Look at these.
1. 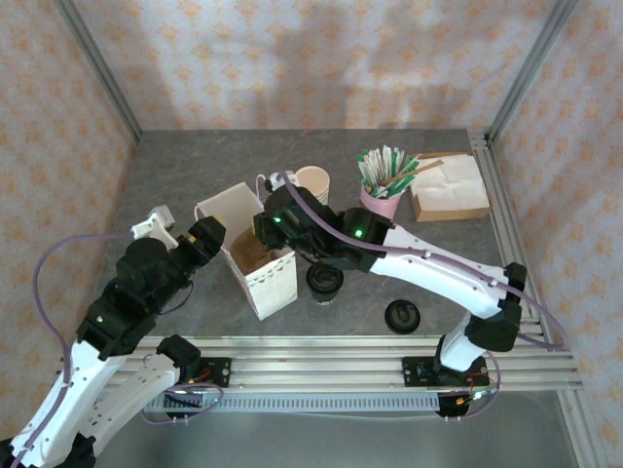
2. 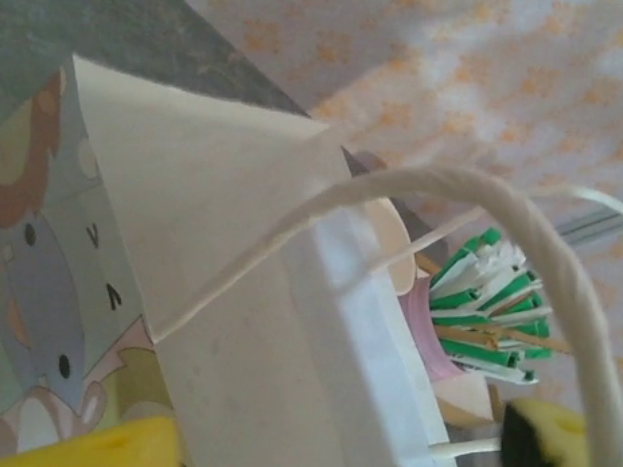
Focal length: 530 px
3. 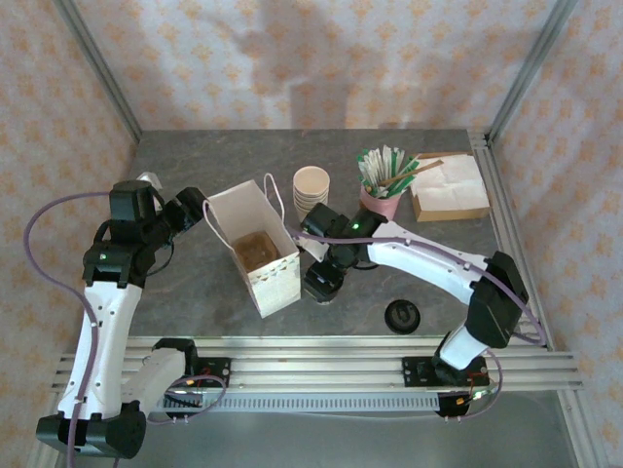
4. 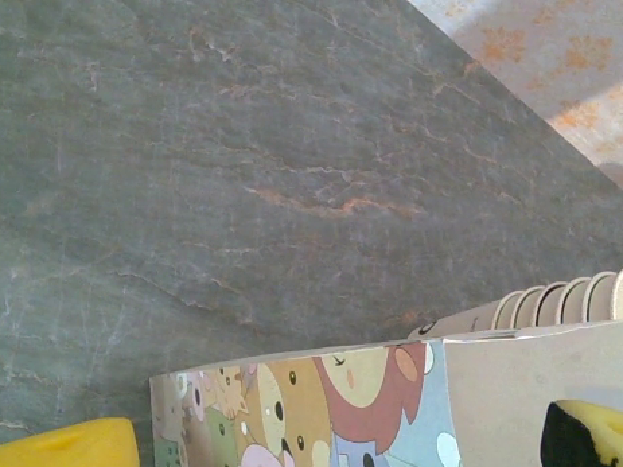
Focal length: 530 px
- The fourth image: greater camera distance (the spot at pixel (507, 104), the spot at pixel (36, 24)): spot at pixel (507, 104)
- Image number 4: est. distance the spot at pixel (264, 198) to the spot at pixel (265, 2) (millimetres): 190
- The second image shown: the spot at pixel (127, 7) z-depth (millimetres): 555
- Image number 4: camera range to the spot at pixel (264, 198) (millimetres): 425
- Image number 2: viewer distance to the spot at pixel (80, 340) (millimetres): 139
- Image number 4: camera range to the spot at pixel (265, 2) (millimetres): 479
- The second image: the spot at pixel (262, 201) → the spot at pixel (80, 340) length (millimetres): 115
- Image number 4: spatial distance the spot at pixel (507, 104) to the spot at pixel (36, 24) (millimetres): 510
